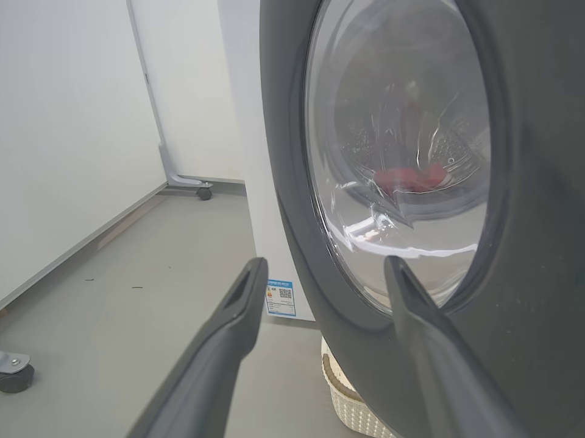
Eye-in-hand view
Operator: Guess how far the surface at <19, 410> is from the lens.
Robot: 408 mm.
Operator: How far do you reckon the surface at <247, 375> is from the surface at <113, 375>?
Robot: 205 mm.
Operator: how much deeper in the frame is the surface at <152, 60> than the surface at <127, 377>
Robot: 542 mm.
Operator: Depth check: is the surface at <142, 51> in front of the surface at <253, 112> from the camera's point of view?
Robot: Nope.
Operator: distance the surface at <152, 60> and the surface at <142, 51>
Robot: 38 mm.
